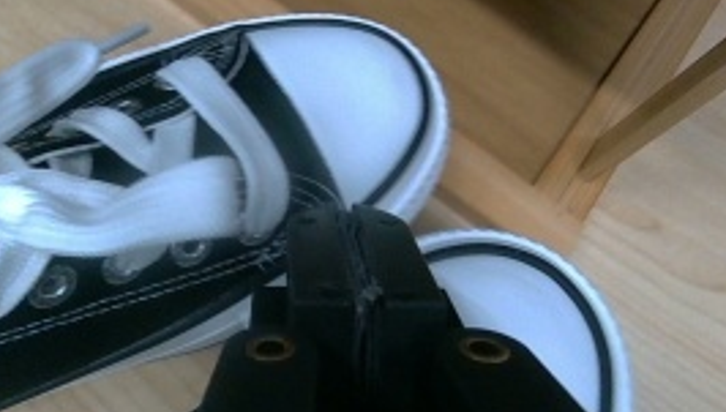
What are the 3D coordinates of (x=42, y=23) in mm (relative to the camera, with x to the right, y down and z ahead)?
(-113, -65, 198)

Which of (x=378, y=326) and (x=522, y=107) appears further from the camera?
(x=522, y=107)

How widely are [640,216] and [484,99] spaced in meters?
0.069

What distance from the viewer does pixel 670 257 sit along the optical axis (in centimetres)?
22.3

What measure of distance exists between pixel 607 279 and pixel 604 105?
6.7 centimetres

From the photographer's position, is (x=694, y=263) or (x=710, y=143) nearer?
(x=694, y=263)

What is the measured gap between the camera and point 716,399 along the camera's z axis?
20.6cm

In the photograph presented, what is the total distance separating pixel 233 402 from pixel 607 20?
24.3 cm

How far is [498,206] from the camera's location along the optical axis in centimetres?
20.3

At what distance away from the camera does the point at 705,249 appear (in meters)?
0.228

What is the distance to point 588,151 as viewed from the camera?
0.730 ft

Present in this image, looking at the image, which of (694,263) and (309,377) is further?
(694,263)

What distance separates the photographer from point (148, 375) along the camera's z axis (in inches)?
6.40

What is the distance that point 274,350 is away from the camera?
7.3 cm

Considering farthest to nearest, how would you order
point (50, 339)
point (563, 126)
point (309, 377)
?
point (563, 126) → point (50, 339) → point (309, 377)

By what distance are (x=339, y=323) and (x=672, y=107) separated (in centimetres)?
13.9

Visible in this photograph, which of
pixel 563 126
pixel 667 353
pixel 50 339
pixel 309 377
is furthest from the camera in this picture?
pixel 563 126

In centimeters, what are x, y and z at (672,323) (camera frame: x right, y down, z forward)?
(10.3, 4.0, 21.3)

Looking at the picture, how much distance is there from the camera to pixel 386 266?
88 millimetres

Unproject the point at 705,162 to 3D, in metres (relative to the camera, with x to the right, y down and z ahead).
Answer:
(0.128, -0.016, 0.244)

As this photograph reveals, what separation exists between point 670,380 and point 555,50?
0.126 m

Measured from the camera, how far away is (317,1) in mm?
226

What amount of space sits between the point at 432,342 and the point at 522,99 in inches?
6.64
